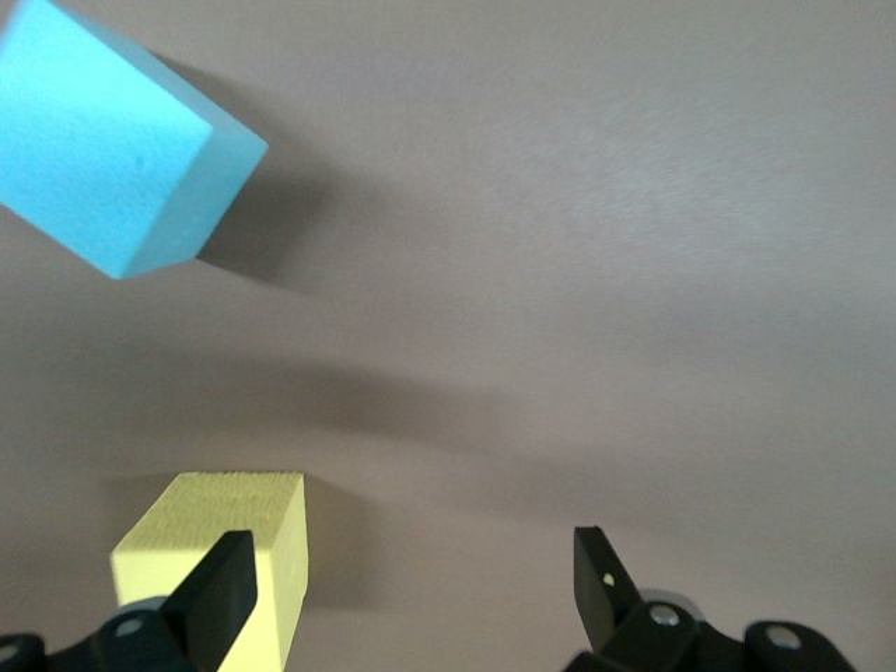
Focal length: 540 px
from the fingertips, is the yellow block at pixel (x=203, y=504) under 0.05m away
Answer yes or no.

No.

